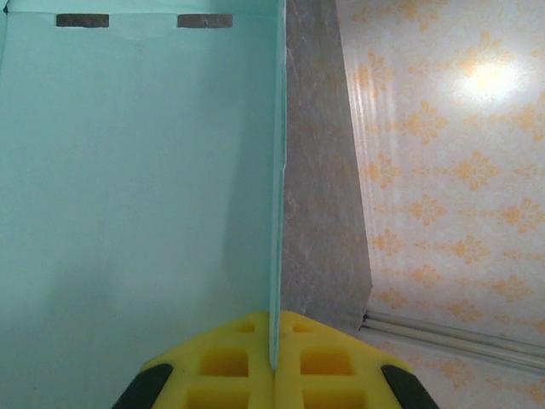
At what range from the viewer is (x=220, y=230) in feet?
0.425

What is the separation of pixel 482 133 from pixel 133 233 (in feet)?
1.442

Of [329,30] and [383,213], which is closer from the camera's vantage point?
[329,30]

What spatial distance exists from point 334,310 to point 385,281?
222 mm

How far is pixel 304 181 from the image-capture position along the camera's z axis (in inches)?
13.78

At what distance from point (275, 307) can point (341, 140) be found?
15.31 inches

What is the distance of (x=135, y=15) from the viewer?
0.494ft

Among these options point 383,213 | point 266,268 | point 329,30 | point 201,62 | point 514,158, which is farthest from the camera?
point 383,213

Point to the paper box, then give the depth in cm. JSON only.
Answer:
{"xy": [135, 195], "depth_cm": 13.7}

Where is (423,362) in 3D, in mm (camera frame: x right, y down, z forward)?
(272, 296, 608)

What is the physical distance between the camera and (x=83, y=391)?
0.417ft

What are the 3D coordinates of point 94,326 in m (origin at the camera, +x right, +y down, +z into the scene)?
(-0.072, 0.049, 0.131)

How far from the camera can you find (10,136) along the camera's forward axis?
0.133m

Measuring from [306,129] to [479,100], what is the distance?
227 mm

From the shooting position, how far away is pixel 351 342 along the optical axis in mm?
72

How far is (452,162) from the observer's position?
456 millimetres

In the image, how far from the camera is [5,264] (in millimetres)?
130

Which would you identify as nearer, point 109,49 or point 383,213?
point 109,49
